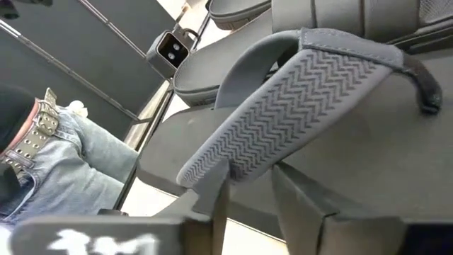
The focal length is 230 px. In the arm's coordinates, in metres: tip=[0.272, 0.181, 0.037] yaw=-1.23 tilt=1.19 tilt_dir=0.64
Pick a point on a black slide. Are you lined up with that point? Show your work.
Black slide: pixel (408, 23)
Where the gripper would land if lowered vertically: (249, 168)
Error right in the image ≈ 0.092 m
Error up in the image ≈ 0.061 m
Image right, in the arm's axes = (cos(yaw), sin(yaw)) = (cos(-1.23), sin(-1.23)) = (0.334, -0.942)
Image up, in the arm's axes = (-sin(yaw), cos(yaw)) = (0.942, 0.334)
Move = error right × image right + error up × image up = 0.092 × (0.334, -0.942) + 0.061 × (0.942, 0.334) = (0.088, -0.066) m
New position = tip + move = (0.272, 0.181) + (0.088, -0.066) = (0.360, 0.115) m
Distance to move = √(0.088² + (-0.066)²) = 0.110 m
Lined up (within 0.02 m)? 0.110 ≥ 0.02, so no
